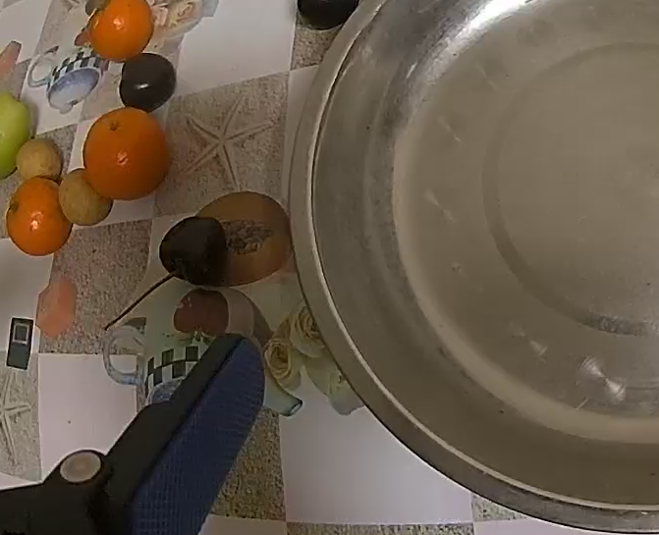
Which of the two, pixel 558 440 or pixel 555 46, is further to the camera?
pixel 555 46

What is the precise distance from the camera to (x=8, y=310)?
0.29m

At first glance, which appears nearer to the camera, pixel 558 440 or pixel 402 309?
pixel 558 440

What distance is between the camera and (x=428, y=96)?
224 millimetres

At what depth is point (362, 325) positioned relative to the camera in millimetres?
188

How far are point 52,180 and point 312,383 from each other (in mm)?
182

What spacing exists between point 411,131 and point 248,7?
0.12 metres

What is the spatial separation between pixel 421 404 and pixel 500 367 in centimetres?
3.5

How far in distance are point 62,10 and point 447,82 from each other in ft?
0.93

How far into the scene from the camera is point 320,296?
0.616ft

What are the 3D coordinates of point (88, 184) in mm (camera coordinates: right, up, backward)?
(-113, 33, -262)

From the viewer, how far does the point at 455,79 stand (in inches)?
8.77

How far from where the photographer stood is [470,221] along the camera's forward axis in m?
0.21

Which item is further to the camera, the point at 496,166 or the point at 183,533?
the point at 496,166

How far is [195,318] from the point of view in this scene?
0.24 metres

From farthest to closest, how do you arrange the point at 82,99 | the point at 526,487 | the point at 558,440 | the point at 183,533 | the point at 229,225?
1. the point at 82,99
2. the point at 229,225
3. the point at 558,440
4. the point at 526,487
5. the point at 183,533

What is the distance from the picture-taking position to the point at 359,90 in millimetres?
215

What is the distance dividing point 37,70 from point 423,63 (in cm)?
26.2

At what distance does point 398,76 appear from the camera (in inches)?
8.71

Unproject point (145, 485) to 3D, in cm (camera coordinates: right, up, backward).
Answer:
(-2.7, -3.1, -7.9)

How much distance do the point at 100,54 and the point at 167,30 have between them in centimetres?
3.9

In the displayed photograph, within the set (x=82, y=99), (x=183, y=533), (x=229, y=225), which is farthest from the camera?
(x=82, y=99)

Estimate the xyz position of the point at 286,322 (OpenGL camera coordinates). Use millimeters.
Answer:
(-17, -21, -225)
